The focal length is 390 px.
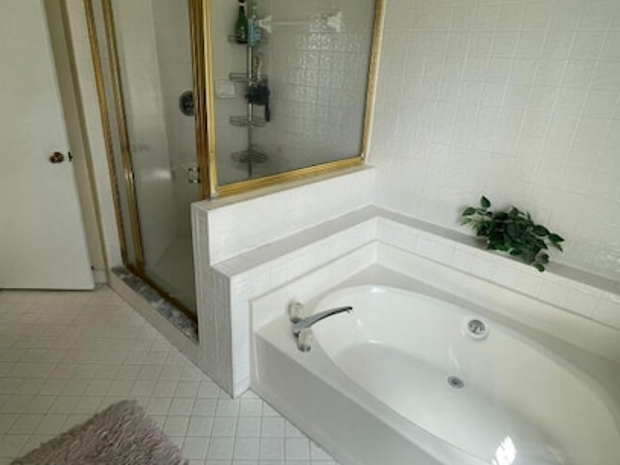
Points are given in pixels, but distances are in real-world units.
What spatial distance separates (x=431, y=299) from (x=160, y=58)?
1.76 m

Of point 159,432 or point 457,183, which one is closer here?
point 159,432

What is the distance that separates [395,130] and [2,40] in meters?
2.03

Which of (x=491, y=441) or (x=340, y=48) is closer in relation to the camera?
(x=491, y=441)

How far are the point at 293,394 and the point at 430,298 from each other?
82 centimetres

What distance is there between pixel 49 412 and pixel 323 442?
1.15m

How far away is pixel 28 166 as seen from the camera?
6.91 feet

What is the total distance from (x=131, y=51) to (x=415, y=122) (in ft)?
4.94

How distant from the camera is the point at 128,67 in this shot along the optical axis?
2.01 m

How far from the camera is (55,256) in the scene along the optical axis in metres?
2.33

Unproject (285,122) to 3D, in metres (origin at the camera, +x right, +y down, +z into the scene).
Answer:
(-0.14, -0.61, 2.16)

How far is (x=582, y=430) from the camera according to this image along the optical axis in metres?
1.48

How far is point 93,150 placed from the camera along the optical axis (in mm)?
2192

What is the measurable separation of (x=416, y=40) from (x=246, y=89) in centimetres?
87

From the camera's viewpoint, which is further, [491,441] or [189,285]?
[189,285]

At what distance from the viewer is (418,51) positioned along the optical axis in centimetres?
194

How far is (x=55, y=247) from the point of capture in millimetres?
2311

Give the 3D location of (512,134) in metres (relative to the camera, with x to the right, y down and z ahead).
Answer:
(0.90, -0.43, 1.76)

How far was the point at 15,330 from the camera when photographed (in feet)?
6.74

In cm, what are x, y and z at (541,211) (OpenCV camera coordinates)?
(104, -10, 178)

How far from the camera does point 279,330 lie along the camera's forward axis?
1.65 meters
